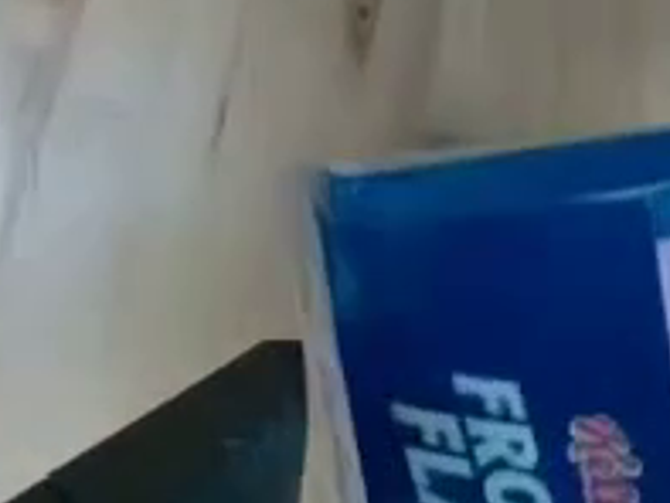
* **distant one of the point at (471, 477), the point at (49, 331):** The point at (49, 331)
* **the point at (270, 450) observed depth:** 92mm
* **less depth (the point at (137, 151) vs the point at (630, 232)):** The point at (630, 232)
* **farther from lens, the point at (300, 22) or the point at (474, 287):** The point at (300, 22)
